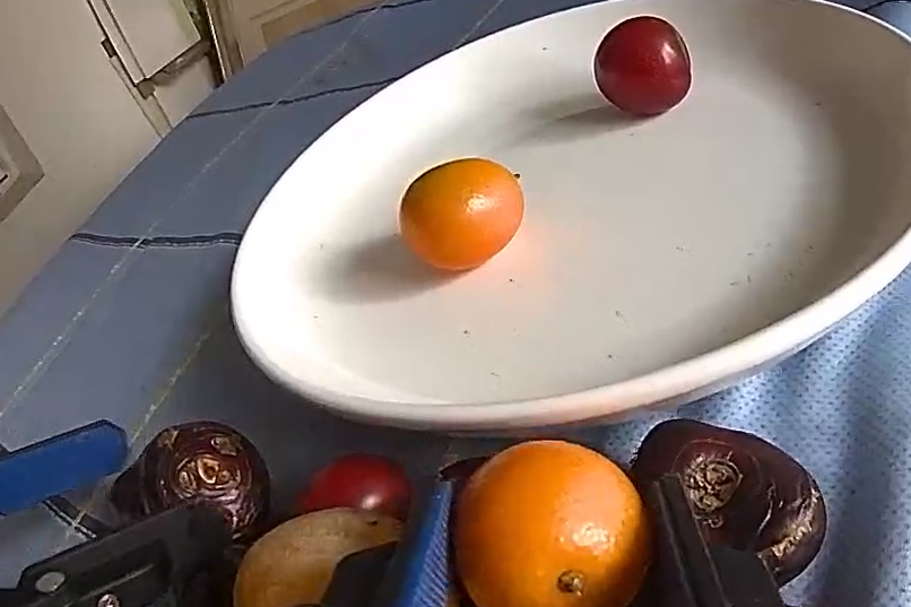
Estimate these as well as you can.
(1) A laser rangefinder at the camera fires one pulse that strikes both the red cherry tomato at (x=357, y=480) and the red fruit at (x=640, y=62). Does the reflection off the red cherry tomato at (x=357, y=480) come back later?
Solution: no
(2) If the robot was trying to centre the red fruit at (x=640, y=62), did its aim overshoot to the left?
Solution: yes
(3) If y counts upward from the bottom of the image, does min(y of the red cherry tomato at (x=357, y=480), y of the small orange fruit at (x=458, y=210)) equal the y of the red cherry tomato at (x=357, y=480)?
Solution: yes
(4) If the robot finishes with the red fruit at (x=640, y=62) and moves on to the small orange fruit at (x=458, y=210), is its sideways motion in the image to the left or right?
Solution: left
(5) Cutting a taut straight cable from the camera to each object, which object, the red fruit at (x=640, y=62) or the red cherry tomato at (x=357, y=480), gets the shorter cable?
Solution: the red cherry tomato
